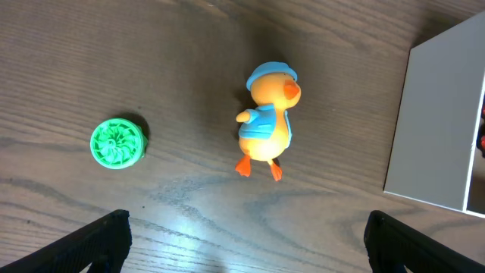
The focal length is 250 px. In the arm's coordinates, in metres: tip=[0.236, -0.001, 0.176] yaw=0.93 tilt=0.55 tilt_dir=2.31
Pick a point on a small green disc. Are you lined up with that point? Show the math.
Small green disc: pixel (118, 139)
Going straight down, the gripper lands at: (224, 179)
Offset right in the image: about -0.110 m
Offset up in the image: about 0.042 m
Image right, in the arm's axes = (cos(yaw), sin(yaw)) = (cos(0.93), sin(0.93)) = (0.598, 0.802)
Image up, in the arm's axes = (-sin(yaw), cos(yaw)) = (-0.802, 0.598)
Move = offset right * image right + offset up * image up = -0.110 * (0.598, 0.802) + 0.042 * (-0.802, 0.598) = (-0.099, -0.063) m
Goal = tip + move = (0.236, -0.001) + (-0.099, -0.063) = (0.137, -0.064) m
Length of the move = sqrt((-0.099)^2 + (-0.063)^2) = 0.117 m
Lined up (within 0.02 m)? 0.117 >= 0.02, so no
